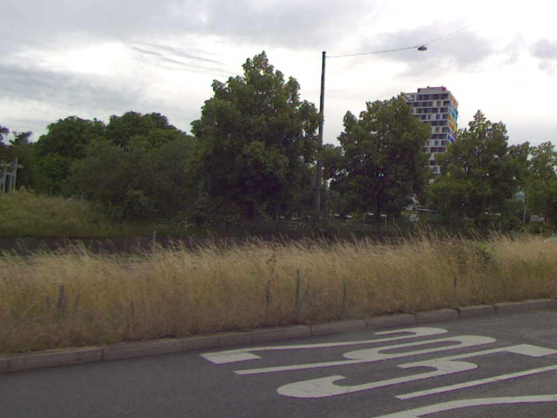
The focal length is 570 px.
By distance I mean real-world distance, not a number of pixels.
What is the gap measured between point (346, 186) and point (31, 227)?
20.3 meters

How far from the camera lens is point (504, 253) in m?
12.6

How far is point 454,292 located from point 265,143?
77.3 ft

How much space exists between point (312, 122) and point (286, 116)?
87.5 inches

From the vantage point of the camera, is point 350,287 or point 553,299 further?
point 553,299

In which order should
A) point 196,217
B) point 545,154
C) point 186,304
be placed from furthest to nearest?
point 545,154, point 196,217, point 186,304

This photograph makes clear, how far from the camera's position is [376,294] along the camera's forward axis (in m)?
9.95

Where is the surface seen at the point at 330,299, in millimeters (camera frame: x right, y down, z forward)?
(864, 1435, 9439)

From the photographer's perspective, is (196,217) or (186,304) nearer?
(186,304)

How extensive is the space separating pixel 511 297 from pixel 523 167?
36320 millimetres

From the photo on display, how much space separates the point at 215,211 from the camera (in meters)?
35.5

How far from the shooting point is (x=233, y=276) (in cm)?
959

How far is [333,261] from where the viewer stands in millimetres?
10967

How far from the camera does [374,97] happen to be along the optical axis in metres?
40.8

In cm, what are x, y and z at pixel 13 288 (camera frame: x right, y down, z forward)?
(-350, 102, 786)

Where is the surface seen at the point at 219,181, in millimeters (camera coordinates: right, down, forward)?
(-3514, -1612, 35391)

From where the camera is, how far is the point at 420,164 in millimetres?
39413

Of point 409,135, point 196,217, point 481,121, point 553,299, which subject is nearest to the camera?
point 553,299

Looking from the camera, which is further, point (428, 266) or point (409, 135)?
point (409, 135)

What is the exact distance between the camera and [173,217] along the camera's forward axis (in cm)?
3258

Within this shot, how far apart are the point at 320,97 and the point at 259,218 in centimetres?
949

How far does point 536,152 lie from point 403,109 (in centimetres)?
1795

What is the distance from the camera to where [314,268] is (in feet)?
36.4
